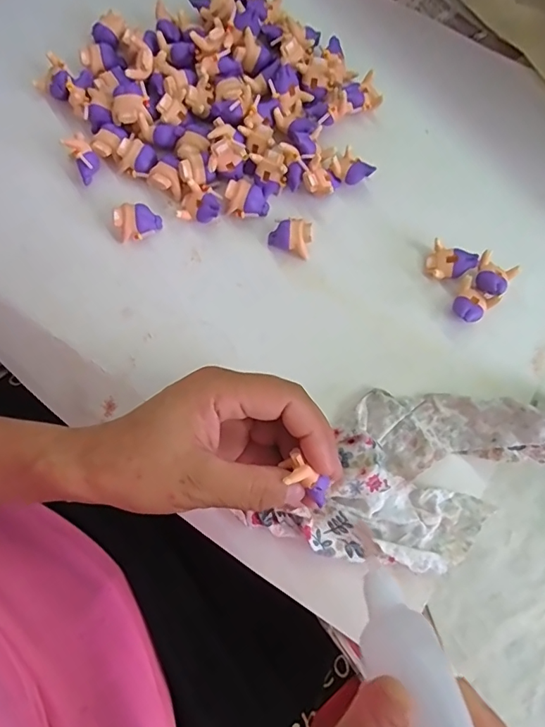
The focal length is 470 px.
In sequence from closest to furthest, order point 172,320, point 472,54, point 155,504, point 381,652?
1. point 381,652
2. point 155,504
3. point 172,320
4. point 472,54

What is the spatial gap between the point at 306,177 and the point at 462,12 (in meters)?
0.198

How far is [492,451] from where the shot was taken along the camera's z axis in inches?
11.25

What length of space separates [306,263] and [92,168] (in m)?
0.161

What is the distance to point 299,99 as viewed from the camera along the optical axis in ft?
1.110

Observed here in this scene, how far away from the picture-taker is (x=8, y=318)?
1.149ft

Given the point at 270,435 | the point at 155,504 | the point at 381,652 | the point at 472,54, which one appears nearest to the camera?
the point at 381,652

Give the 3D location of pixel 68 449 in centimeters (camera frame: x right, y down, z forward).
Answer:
(-10.0, 4.2, 23.4)

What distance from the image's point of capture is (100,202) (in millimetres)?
331

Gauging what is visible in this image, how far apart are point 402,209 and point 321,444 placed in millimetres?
187

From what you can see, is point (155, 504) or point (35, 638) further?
point (35, 638)

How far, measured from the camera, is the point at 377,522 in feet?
0.928

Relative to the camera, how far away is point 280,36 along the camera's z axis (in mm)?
342

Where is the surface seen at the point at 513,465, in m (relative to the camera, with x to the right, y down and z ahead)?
(0.154, 0.065, 0.302)

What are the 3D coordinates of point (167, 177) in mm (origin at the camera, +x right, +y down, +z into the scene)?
(-71, -126, 321)

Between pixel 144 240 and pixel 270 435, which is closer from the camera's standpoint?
pixel 270 435

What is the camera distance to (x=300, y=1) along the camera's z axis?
35.5 cm

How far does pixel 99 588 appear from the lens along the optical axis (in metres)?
0.325

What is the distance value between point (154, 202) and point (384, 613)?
283 millimetres

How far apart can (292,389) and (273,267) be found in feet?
0.382

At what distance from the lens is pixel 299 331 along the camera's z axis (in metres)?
0.316

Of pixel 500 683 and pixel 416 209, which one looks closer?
pixel 500 683

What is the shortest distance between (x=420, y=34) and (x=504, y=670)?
1.436 ft
